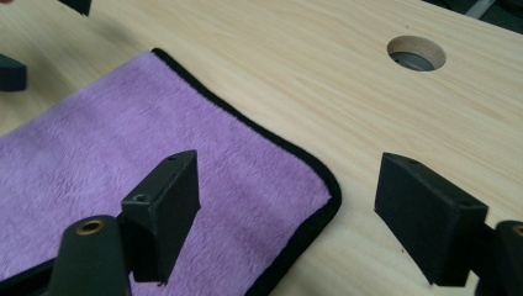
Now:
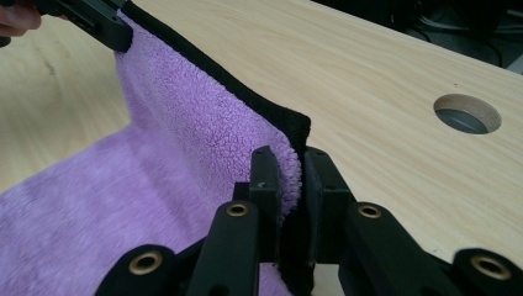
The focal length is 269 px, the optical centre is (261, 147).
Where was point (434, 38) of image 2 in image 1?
out of view
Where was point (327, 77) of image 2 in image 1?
[284, 24]
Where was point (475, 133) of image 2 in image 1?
[423, 71]
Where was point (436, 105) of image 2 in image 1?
[389, 47]
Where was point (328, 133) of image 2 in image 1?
[287, 79]
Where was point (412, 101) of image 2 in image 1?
[367, 44]
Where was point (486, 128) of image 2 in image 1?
[433, 67]
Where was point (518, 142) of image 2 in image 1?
[459, 76]
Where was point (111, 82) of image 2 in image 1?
[49, 40]
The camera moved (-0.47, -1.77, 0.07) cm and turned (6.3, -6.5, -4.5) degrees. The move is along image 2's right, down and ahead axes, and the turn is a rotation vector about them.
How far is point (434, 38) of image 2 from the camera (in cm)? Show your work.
Same point in image 1: out of view, so can't triangulate
Depth by eye ~ 159.0 cm
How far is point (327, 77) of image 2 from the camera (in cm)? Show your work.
Same point in image 1: (284, 24)
Lens distortion: small
Without the rotation = (284, 24) rotated by (-6.3, 6.5, 4.5) degrees = (322, 60)
Parallax in y = 60 - 77 = -17 px
Pixels from centre = 60 - 147 = -87 px
Depth = (focal length * move down - pixels from centre * move ahead) / parallax = (269 * (-1.77) - (-87) * 0.07) / (-17) = (-476.13 - (-6.09)) / (-17) = -470.04 / (-17) = 27.6 cm
